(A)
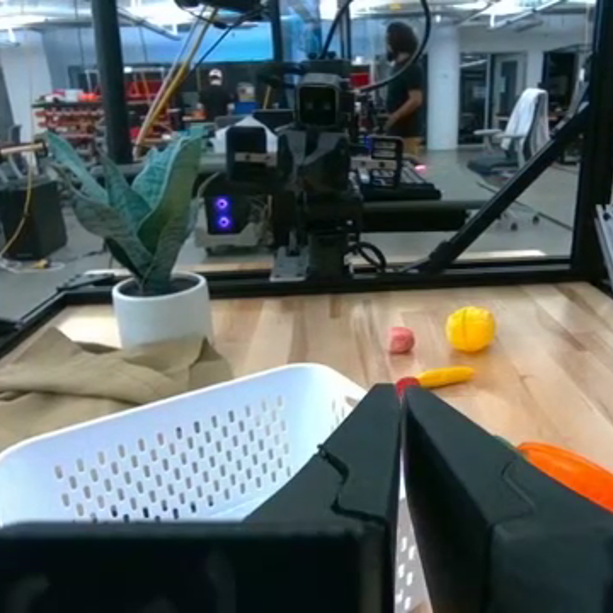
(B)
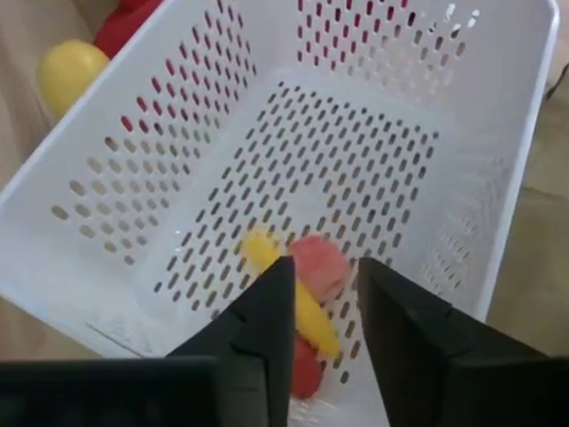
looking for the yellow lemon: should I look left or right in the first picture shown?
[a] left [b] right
[b] right
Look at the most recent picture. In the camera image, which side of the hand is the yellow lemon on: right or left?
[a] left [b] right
[a] left
